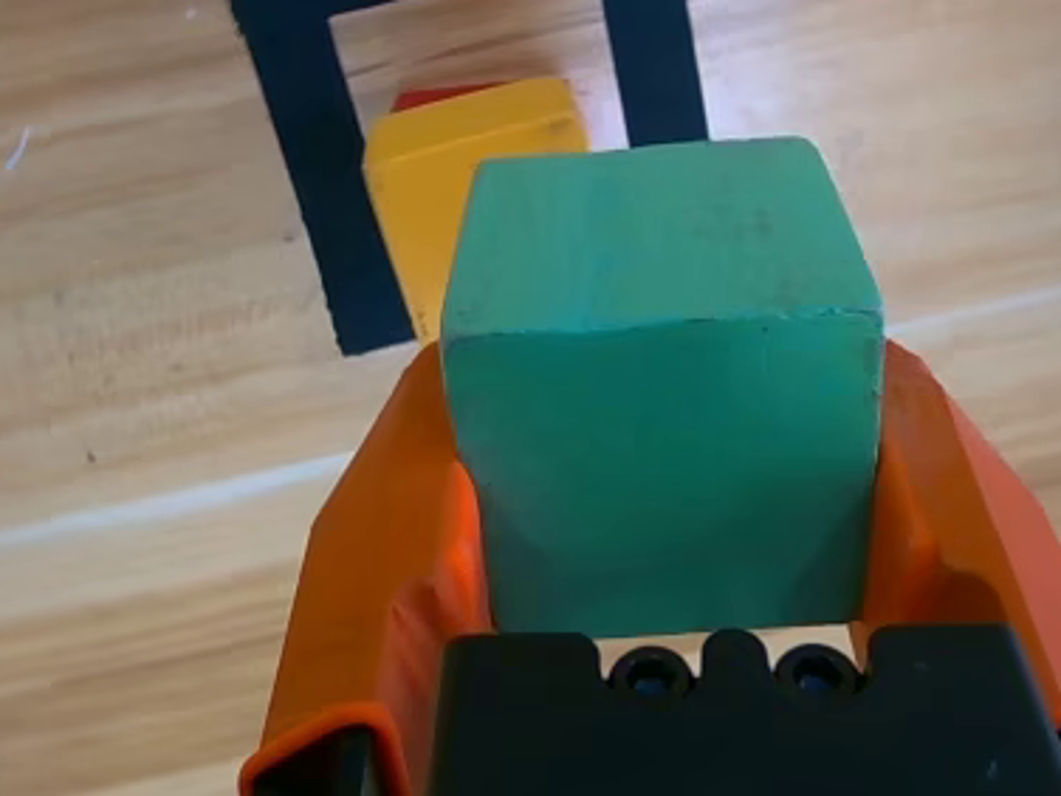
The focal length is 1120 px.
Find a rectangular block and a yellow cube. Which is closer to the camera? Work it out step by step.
Rectangular block: at (664, 306), depth ≈ 10.7 cm
Yellow cube: at (427, 151), depth ≈ 21.0 cm
Depths: 10.7 < 21.0
Closer: rectangular block
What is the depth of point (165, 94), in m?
0.257
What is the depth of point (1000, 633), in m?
0.079
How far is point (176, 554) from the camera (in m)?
0.302
